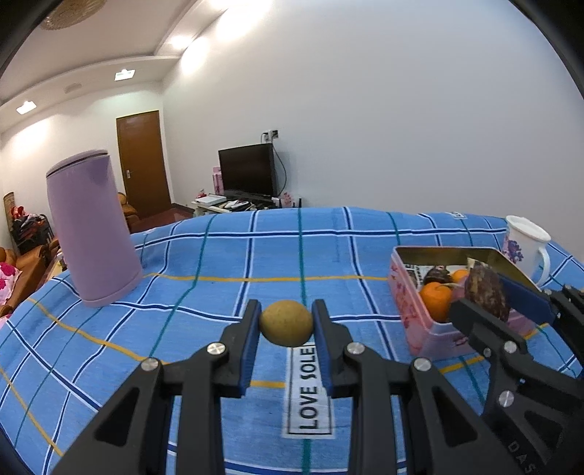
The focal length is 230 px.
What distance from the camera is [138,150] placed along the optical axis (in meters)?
3.225

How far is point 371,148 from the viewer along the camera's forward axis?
1.198 metres

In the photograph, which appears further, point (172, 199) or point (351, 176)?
point (172, 199)

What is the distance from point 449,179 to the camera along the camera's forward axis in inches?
36.59

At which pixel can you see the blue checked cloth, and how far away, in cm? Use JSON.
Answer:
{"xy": [226, 263], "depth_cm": 33.1}

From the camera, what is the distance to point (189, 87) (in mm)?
2343

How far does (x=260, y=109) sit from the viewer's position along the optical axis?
168.1 centimetres

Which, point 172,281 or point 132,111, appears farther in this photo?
point 132,111

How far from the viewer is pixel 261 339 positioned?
0.686 ft

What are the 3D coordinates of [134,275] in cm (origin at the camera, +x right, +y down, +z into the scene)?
(-24.9, 4.2, 30.6)

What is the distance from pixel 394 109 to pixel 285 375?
137.4 cm

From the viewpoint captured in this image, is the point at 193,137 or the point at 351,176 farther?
the point at 193,137

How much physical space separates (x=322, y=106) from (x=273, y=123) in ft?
1.627

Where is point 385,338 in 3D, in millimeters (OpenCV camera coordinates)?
(99, 88, 193)

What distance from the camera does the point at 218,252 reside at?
341 mm

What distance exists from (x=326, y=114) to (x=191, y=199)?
2.735 m

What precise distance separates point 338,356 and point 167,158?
4642 mm

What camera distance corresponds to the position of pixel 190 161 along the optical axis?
2.936 metres
